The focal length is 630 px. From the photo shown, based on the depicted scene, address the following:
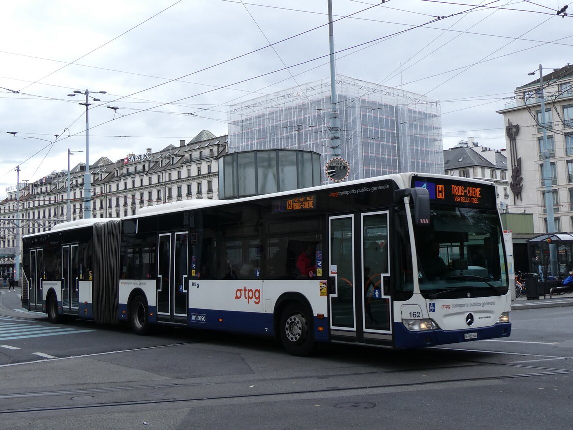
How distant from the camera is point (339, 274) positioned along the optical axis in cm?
1034

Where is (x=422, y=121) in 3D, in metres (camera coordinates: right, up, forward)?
(11.32, 7.77, 52.72)

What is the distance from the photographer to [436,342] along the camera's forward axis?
9295 millimetres

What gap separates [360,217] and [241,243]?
3289 millimetres

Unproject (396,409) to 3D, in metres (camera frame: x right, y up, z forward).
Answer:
(1.21, -2.13, 6.94)

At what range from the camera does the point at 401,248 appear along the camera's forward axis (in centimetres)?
932

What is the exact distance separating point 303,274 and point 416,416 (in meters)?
4.76

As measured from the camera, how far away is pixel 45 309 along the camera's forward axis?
2102cm

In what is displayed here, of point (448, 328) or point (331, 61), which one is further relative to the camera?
point (331, 61)

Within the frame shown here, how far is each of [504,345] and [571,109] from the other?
190 feet

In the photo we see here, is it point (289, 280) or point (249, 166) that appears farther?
point (249, 166)

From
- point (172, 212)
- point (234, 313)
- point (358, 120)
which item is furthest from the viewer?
point (358, 120)

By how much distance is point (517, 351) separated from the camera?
11.0 meters

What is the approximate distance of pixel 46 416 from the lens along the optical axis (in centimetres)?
725

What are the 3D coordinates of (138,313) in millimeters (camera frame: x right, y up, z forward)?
(-3797, -2536, 16224)

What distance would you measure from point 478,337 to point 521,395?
7.69 feet

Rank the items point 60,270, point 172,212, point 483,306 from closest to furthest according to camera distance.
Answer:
point 483,306 → point 172,212 → point 60,270

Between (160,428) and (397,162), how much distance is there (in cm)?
4532

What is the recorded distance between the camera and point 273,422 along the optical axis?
6.55 m

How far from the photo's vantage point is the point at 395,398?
24.7 ft

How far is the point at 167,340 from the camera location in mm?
15000

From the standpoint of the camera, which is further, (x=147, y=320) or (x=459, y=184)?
(x=147, y=320)

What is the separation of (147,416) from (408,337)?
12.9ft
